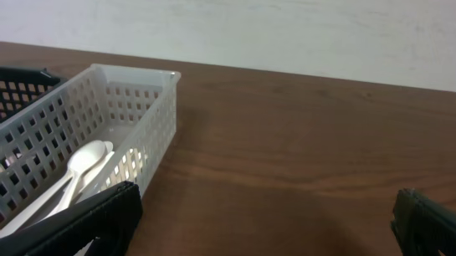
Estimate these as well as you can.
Prompt: gripper pushed 10 cm where it points... still short of the black basket near (x=27, y=84)?
Response: Yep.

Prompt: teleop check: sideways distance from claw to the black basket near (x=27, y=84)?
Response: Left 29.5 cm.

Prompt: How far do the fingertips need to slide left or right to match up with the white basket near (x=112, y=105)?
Response: Left 21.8 cm.

Prompt: Estimate the camera's range to the white basket near (x=112, y=105).
Response: 38.1 cm.

